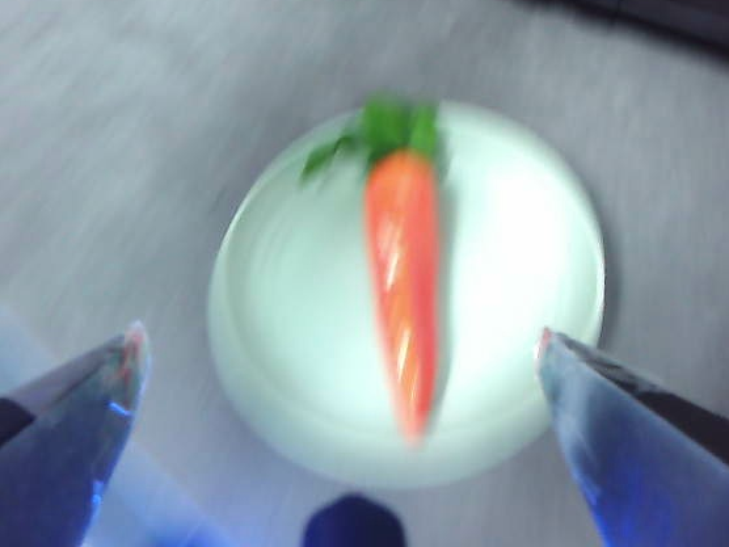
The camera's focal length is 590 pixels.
Without moving the gripper, would the plate at <291, 314> need to be moved left to get in line with it?
=> no
The plate at <291, 314> is the goal: which vertical direction on screen gets the carrot there?
=> down
Which sideways direction, as seen in the image, moves the gripper away from the carrot?
=> left
Would 39cm of travel straight ahead put the fingertips short of the carrot?
=> no
